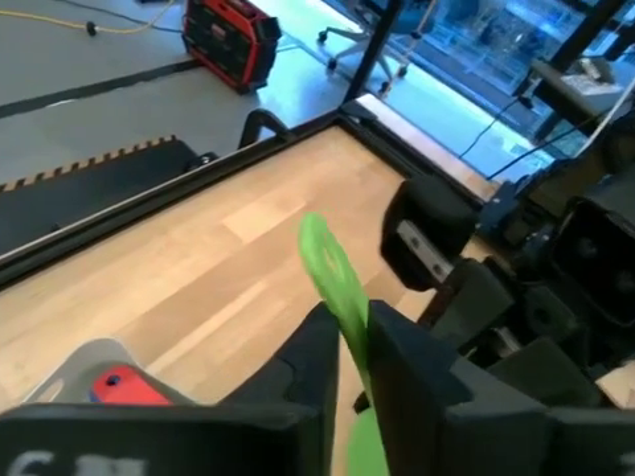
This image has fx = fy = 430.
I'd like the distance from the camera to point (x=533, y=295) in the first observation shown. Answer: ~193 millimetres.
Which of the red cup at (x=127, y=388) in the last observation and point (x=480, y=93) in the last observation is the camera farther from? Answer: Point (x=480, y=93) in the last observation.
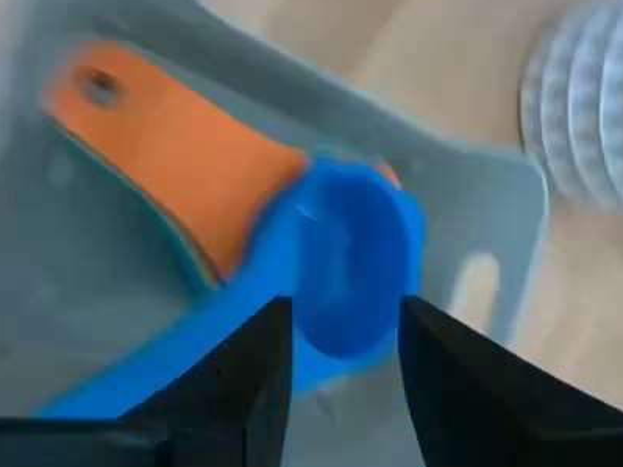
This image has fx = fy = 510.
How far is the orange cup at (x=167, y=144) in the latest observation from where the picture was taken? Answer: ~145 millimetres.
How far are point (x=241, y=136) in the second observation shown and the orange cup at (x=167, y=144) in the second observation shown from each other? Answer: ~22 millimetres.
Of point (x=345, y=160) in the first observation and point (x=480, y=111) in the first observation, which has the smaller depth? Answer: Point (x=345, y=160) in the first observation.
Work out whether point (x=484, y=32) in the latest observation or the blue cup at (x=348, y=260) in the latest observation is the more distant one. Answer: Point (x=484, y=32) in the latest observation.
